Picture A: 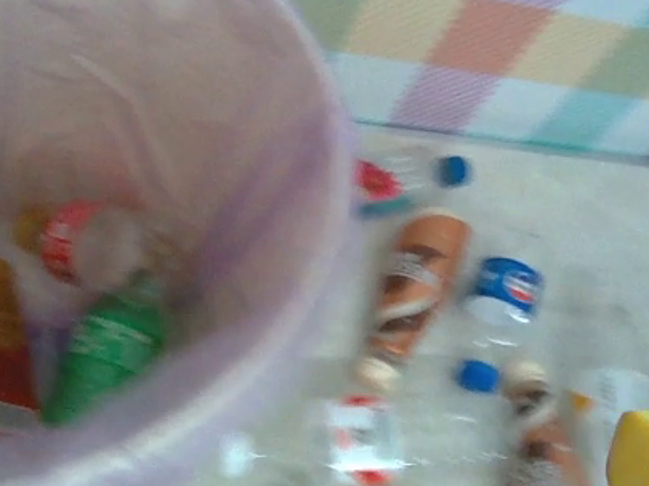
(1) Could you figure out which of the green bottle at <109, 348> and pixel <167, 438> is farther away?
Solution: the green bottle at <109, 348>
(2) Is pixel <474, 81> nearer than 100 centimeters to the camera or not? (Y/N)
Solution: Y
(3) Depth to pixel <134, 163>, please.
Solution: 41.0 centimeters
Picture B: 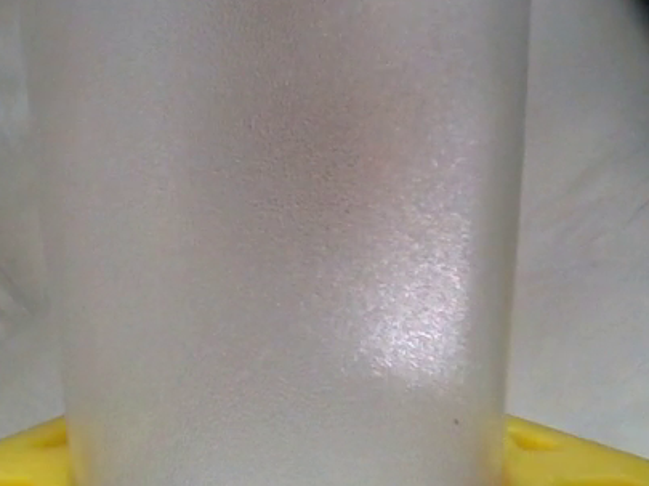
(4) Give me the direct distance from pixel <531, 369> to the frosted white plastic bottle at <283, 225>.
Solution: 27.6 centimeters
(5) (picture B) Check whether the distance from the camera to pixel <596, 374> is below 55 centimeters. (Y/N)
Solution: Y
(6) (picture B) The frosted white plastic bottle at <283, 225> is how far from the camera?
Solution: 5.9 centimeters
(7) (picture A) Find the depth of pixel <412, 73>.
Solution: 61.6 centimeters
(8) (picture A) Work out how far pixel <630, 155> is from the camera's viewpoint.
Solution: 79.0 centimeters
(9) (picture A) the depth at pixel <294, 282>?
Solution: 21.4 centimeters
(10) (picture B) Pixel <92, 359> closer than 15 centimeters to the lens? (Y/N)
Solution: Y
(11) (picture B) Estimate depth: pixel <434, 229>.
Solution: 6.3 centimeters
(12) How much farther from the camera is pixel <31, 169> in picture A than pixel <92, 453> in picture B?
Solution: 35.3 centimeters
